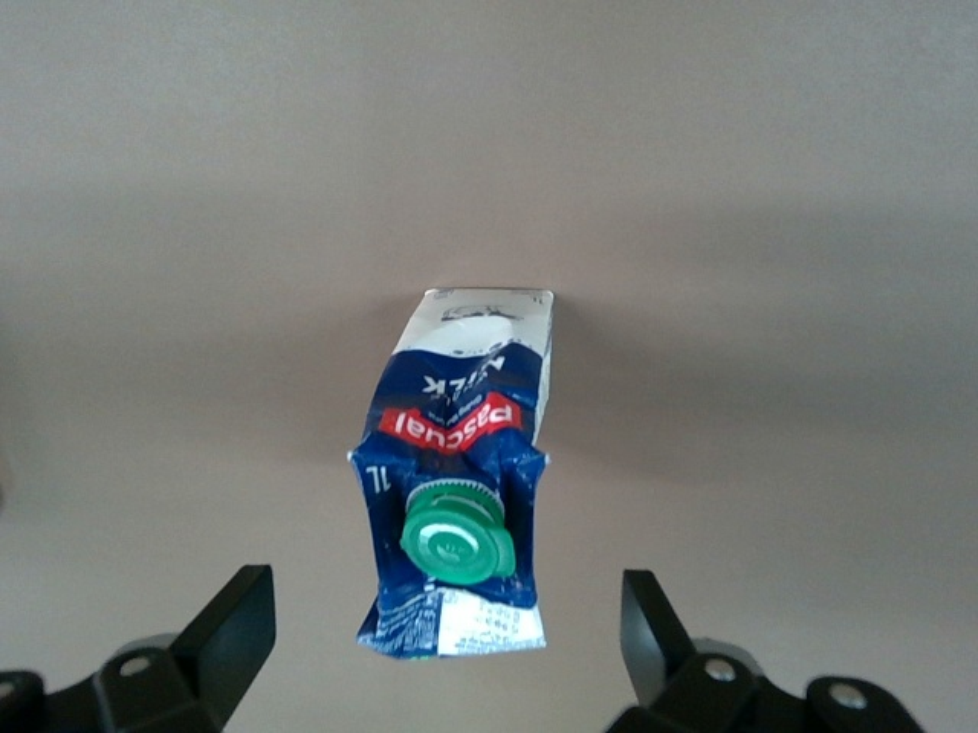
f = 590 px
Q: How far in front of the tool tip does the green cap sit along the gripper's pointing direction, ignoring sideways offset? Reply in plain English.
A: 0.007 metres.
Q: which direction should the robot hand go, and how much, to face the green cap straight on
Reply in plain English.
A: Move the gripper 0.000 metres right and 0.010 metres up.
